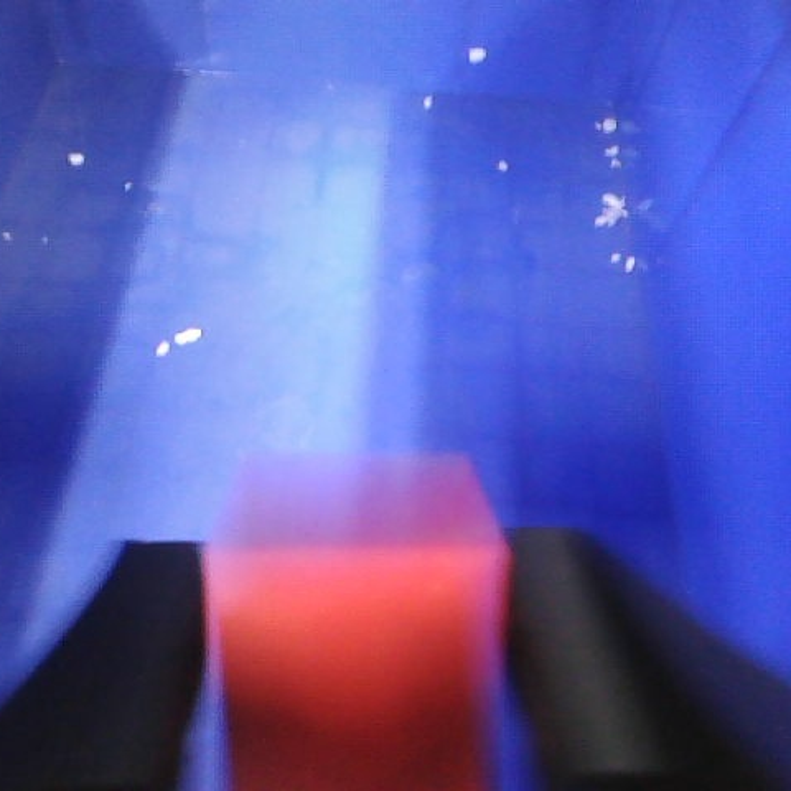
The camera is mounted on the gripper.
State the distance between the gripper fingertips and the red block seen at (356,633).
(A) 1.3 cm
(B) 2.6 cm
(B) 2.6 cm
